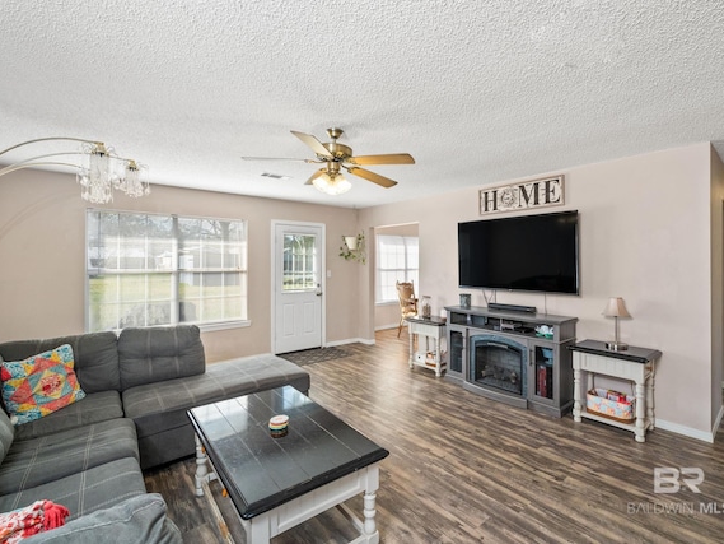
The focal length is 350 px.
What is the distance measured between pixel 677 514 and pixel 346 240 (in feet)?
16.5

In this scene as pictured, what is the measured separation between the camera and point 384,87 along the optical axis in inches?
79.0

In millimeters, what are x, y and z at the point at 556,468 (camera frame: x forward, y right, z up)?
(2449, 1373, -1381)

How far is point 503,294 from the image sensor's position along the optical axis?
424 cm

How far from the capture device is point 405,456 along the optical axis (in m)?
2.63

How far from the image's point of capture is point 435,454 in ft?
8.71

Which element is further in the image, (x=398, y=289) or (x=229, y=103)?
(x=398, y=289)

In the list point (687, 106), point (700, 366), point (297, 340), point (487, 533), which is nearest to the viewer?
point (487, 533)

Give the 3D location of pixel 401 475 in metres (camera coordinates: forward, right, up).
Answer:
(2.38, 0.27, -1.40)

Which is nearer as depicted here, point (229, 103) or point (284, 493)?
point (284, 493)

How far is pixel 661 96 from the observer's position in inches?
82.0

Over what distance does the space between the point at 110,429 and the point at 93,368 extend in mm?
819

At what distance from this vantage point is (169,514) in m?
2.03

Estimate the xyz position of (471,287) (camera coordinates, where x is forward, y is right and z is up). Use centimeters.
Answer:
(447, 141, -20)

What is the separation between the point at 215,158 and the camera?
3.36 meters

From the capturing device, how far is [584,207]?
3.56m

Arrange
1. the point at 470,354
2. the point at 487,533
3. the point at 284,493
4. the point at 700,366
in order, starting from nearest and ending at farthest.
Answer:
1. the point at 284,493
2. the point at 487,533
3. the point at 700,366
4. the point at 470,354

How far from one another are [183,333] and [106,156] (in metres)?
1.59

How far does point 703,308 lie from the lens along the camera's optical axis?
2835 millimetres

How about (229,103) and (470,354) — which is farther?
(470,354)

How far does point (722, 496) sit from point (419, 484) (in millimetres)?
1864

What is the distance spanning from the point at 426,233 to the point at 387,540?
395cm

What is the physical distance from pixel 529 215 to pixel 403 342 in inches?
139
